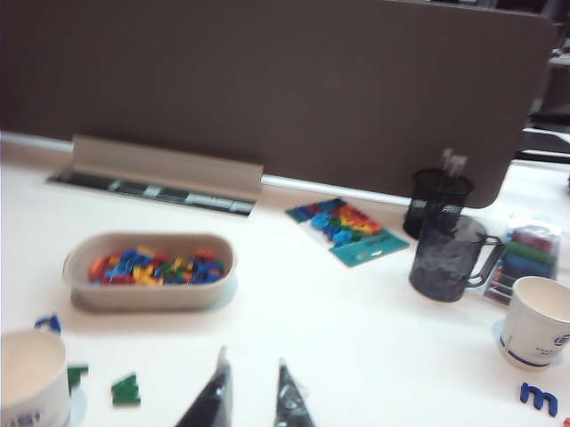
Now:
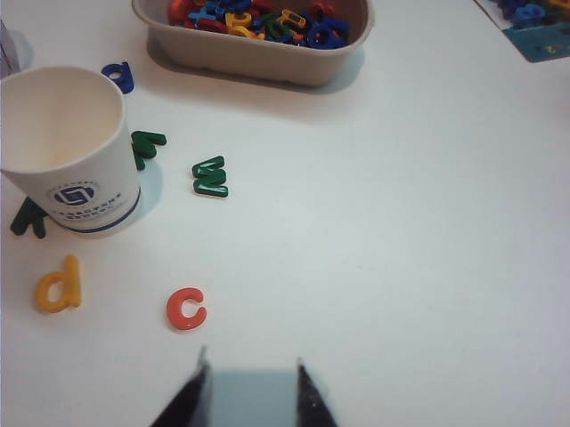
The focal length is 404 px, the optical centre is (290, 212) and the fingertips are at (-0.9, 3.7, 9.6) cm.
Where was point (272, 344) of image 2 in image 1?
out of view
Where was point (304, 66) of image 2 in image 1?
[194, 297]
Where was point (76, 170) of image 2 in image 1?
[30, 402]
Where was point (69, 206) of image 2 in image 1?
out of view
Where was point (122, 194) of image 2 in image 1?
[58, 416]
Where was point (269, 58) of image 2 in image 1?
[167, 296]
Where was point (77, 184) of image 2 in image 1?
[30, 413]
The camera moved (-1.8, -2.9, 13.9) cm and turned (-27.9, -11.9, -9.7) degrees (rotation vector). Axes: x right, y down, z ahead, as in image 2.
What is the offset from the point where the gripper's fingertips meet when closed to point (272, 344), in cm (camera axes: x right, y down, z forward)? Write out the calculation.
Same point in image 1: out of view, so can't triangulate
Estimated depth ≈ 23.4 cm
Right of the camera = (x - centre x) * depth / focal length = (272 - 290) * 23.4 / 404 = -1.0 cm
Down from the camera = (y - centre y) * depth / focal length = (344 - 212) * 23.4 / 404 = 7.6 cm
From the fingertips = (right, down, depth) - fingertips = (-1.0, 7.6, 23.4) - (-0.9, 3.7, 9.6) = (-0.1, 3.9, 13.8) cm
Between the fingers? no
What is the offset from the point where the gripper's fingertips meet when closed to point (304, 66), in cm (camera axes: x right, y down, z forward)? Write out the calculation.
Same point in image 1: (194, 297)
Lens distortion: small
Corrected for the turn = (194, 297) rotated by (27.9, 11.9, 9.7) degrees = (284, 86)
Parallax in x = 284 - 304 = -20 px
Pixels from centre = 284 - 290 = -6 px
Depth = (focal length * move right - pixels from centre * move ahead) / parallax = (404 * (-1.8) - (-6) * 13.9) / (-20) = (-727.2 - (-83.4)) / (-20) = -643.8 / (-20) = 32.2 cm
Right of the camera = (x - centre x) * depth / focal length = (304 - 290) * 32.2 / 404 = 1.1 cm
Down from the camera = (y - centre y) * depth / focal length = (66 - 212) * 32.2 / 404 = -11.6 cm
From the fingertips = (right, down, depth) - fingertips = (1.1, -11.6, 32.2) - (-0.9, 3.7, 9.6) = (2.0, -15.3, 22.6) cm
Between the fingers? no
